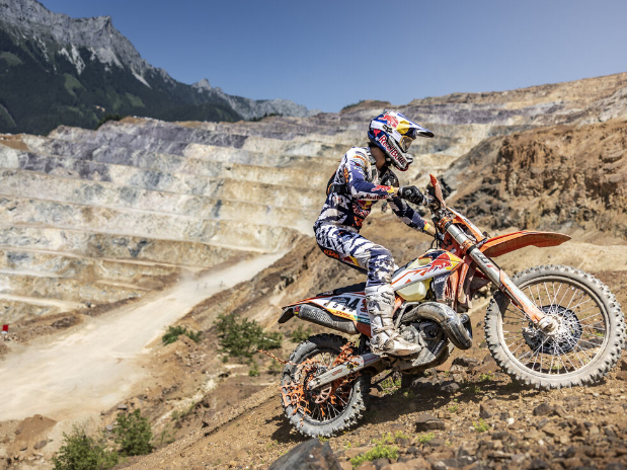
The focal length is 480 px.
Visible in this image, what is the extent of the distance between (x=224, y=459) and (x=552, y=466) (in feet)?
13.7

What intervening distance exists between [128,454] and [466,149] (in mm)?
71422

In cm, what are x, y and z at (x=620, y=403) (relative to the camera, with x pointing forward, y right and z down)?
(430, 279, 153)

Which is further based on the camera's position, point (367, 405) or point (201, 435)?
point (201, 435)

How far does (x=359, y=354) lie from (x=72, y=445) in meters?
9.51

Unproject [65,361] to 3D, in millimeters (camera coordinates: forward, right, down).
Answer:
(24427, -12518, 6368)

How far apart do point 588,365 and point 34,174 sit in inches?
2973

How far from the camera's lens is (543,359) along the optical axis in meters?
5.75

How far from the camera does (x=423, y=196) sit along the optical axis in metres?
5.54

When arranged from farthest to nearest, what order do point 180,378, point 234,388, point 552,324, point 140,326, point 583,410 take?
point 140,326
point 180,378
point 234,388
point 552,324
point 583,410

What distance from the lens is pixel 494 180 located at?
26.7 metres

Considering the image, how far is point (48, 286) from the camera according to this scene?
48130 mm

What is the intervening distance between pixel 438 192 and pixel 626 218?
52.2 ft

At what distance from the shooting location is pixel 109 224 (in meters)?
61.9

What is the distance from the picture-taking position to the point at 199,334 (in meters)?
26.9

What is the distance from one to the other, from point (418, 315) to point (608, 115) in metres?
59.6

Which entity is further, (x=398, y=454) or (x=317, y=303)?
(x=317, y=303)

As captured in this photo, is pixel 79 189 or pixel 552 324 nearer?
pixel 552 324

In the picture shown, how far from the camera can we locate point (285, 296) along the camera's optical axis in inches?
1123

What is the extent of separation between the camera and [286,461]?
4.13 meters

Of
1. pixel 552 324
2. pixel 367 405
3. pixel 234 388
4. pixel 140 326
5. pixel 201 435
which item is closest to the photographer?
pixel 552 324

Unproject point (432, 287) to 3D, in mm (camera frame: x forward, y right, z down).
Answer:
(5693, 1412, 622)

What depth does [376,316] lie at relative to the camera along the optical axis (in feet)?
18.4
